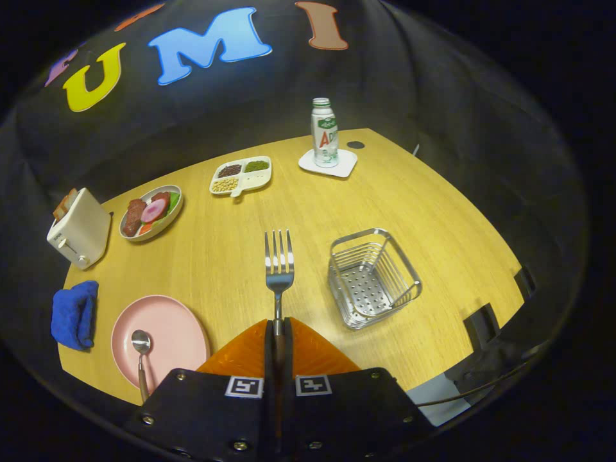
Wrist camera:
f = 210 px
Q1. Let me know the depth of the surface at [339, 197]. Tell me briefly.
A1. Maybe 419 mm.

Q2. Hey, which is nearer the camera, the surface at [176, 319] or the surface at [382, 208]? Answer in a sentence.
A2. Pretty sure it's the surface at [176, 319].

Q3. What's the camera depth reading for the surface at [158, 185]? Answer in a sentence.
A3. The camera is 559 mm from the surface at [158, 185].

